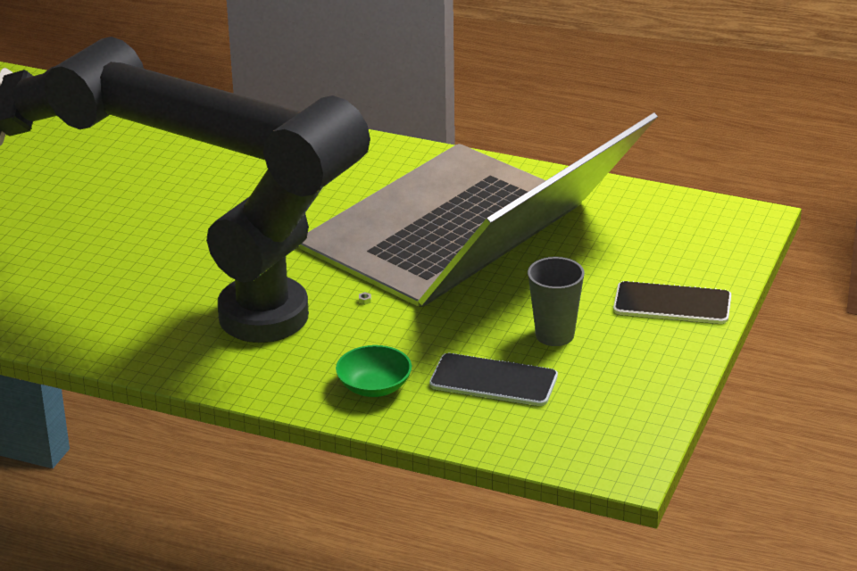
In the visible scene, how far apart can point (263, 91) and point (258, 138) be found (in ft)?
5.950

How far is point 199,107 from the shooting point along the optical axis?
108.51 inches

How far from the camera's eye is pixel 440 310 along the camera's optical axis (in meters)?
2.914

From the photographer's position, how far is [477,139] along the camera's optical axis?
4794mm

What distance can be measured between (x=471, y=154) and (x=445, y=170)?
0.196ft

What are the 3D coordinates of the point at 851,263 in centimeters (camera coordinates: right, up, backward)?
(84.1, 4.4, -436.2)

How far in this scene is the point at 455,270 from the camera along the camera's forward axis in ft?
9.412

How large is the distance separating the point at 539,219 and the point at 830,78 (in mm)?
2170

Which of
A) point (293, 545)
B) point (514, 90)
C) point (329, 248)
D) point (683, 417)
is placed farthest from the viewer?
point (514, 90)

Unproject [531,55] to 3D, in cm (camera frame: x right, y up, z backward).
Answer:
(24.0, 53.6, -511.2)

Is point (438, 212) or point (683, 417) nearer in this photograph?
point (683, 417)

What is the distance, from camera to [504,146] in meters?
4.766

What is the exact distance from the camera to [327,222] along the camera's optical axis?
121.23 inches

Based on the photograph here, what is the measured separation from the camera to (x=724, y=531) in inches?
145.35

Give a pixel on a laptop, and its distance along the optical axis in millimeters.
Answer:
(447, 211), 3099 millimeters

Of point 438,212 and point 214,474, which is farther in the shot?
point 214,474

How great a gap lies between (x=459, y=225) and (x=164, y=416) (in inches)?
43.41

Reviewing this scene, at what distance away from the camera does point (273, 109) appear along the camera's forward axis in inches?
106.73
